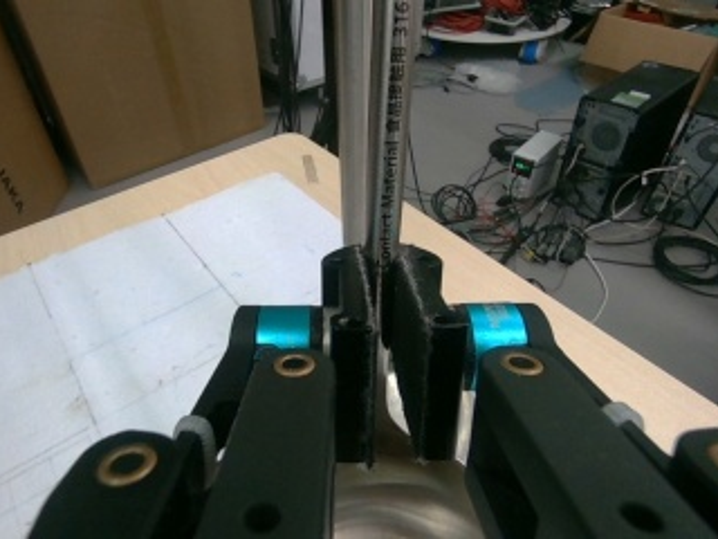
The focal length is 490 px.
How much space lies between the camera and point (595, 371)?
13.86 inches

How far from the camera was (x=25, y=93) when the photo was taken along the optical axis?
53.59 inches

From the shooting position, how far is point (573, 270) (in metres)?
1.403

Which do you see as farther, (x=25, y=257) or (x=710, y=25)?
(x=710, y=25)

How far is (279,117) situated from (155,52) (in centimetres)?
51.2

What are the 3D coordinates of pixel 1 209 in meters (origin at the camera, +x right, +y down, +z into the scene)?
(-0.982, -0.163, 1.267)

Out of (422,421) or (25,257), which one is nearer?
(422,421)

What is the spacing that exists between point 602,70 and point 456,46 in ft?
2.640

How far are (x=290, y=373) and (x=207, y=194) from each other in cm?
49.4

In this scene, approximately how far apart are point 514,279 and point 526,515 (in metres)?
0.383

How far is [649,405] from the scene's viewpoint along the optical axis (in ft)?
1.086

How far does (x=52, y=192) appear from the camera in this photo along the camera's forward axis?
1.495m

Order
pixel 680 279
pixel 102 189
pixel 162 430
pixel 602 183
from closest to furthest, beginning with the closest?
pixel 162 430 < pixel 680 279 < pixel 602 183 < pixel 102 189

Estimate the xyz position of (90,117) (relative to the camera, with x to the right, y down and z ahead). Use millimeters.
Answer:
(-845, -478, 1477)

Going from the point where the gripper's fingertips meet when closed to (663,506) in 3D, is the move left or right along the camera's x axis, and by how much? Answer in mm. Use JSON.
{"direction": "right", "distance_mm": 27}

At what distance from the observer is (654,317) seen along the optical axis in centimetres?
127.8

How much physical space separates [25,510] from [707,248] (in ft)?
5.466

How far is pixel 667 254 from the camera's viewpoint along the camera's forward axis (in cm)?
144.3

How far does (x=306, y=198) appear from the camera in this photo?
492 mm

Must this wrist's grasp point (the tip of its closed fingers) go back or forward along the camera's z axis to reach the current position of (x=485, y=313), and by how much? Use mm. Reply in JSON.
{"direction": "back", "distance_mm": 26}

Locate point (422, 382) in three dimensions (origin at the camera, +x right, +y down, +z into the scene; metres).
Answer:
(0.010, 0.019, 0.081)

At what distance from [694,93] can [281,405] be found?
197.0 centimetres

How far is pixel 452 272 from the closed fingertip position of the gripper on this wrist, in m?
0.327

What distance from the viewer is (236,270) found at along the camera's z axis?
1.355 feet

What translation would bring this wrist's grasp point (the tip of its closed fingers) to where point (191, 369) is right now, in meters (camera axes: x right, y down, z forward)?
(-0.119, 0.064, 0.225)

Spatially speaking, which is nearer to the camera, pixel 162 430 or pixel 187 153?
pixel 162 430

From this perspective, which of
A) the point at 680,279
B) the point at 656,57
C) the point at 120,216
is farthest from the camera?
the point at 656,57
